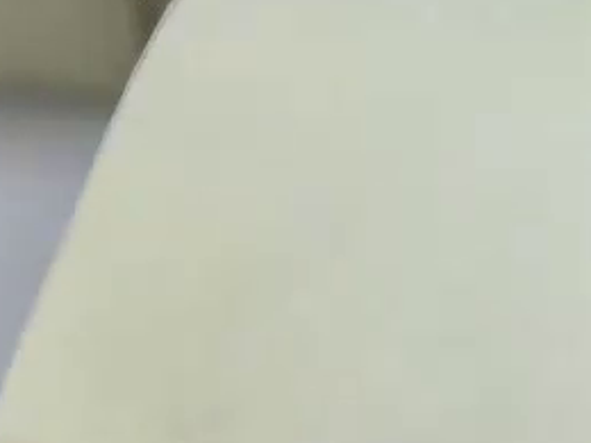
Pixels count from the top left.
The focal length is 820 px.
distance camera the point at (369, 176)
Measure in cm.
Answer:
17.0
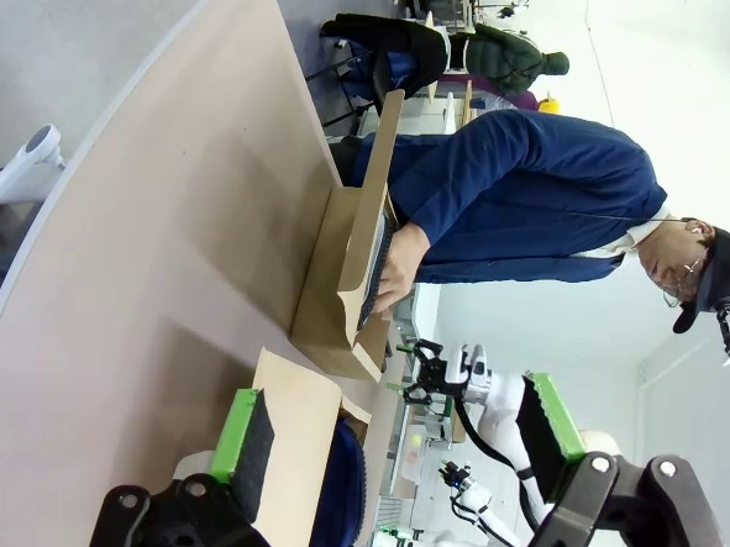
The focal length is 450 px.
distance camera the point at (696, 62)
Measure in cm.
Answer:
266.4
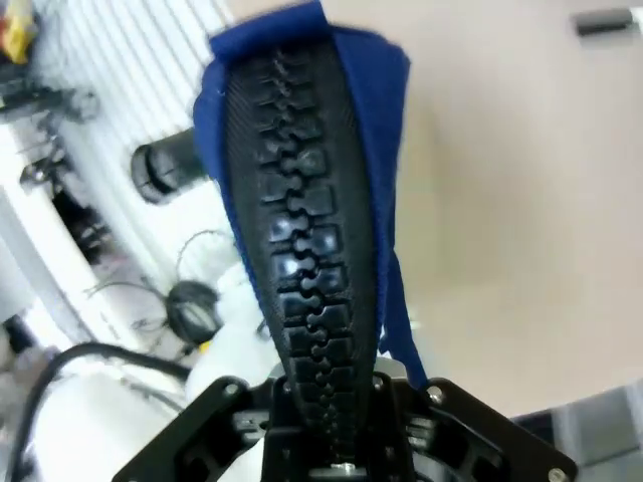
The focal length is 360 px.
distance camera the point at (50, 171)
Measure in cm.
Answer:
54.3
